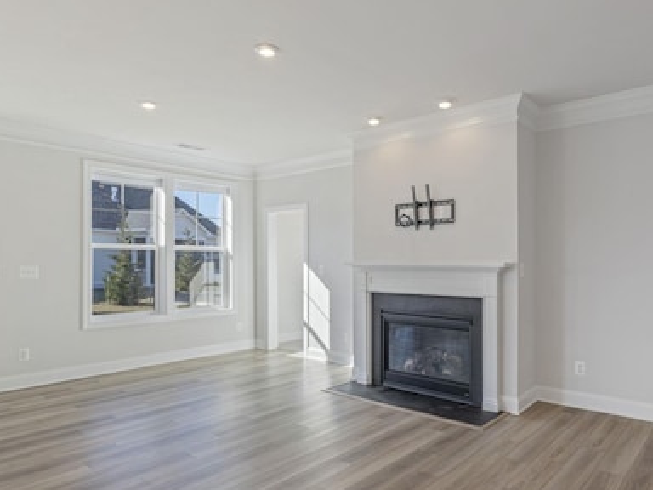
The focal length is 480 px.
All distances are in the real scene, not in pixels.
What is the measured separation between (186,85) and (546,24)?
8.88 ft

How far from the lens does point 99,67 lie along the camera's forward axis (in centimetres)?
375

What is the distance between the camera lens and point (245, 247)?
285 inches

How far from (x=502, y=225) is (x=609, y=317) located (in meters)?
1.20

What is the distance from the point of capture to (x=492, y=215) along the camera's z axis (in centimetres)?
407

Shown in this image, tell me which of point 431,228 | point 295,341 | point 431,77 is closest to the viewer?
point 431,77

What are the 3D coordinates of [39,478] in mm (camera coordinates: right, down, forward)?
(-1673, 1398, 3000)

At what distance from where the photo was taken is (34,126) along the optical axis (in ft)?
17.8

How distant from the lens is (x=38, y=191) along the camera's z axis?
5506mm

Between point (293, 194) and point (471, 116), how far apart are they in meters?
3.12

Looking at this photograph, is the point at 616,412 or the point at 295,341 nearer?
the point at 616,412

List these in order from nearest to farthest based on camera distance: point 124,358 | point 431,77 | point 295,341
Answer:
point 431,77 → point 124,358 → point 295,341

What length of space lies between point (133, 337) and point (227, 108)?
316 centimetres

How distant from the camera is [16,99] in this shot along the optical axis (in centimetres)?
462

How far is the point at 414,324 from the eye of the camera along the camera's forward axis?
4.58 m

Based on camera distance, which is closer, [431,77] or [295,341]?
[431,77]

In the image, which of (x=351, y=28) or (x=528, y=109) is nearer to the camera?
(x=351, y=28)

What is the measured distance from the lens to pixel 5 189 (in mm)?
5302

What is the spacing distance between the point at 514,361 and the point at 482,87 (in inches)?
89.7

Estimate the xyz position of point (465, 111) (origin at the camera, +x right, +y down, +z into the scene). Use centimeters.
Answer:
(126, -119, 424)

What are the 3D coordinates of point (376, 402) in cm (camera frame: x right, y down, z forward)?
(48, 145, 428)

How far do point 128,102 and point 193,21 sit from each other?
1841 millimetres

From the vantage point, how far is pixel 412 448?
10.5ft
